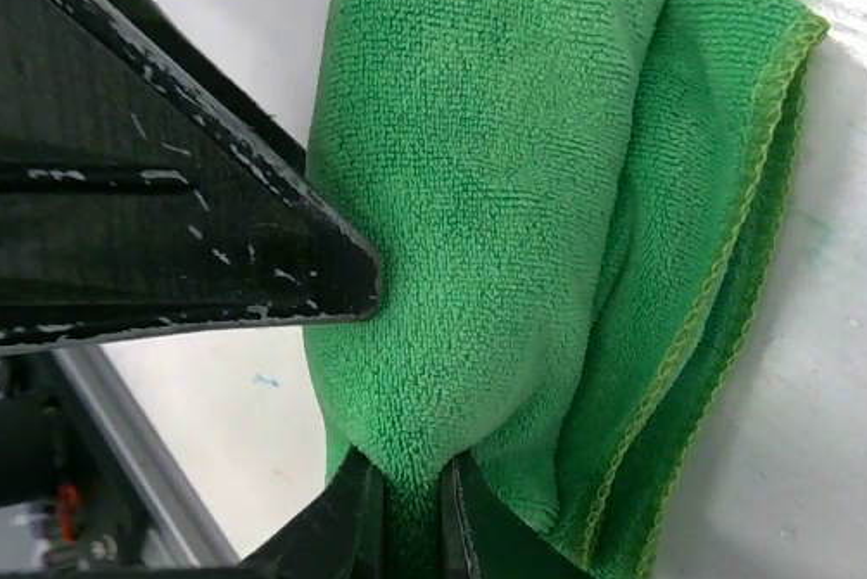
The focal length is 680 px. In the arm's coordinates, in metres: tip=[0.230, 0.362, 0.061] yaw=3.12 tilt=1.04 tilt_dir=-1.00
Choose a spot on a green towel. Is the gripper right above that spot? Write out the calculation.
Green towel: at (555, 128)
Going straight down, the gripper lands at: (415, 453)
Offset right in the image ≈ 0.034 m
Offset up in the image ≈ 0.064 m
Image right, in the arm's axes = (cos(yaw), sin(yaw)) = (cos(3.12), sin(3.12)) = (-1.000, 0.022)
Image up, in the arm's axes = (-sin(yaw), cos(yaw)) = (-0.022, -1.000)
Move = offset right × image right + offset up × image up = 0.034 × (-1.000, 0.022) + 0.064 × (-0.022, -1.000) = (-0.035, -0.063) m
Target = tip + move = (0.230, 0.362) + (-0.035, -0.063) = (0.195, 0.299) m
Distance to move = √((-0.035)² + (-0.063)²) = 0.072 m
Lined up (within 0.02 m)? 0.072 ≥ 0.02, so no
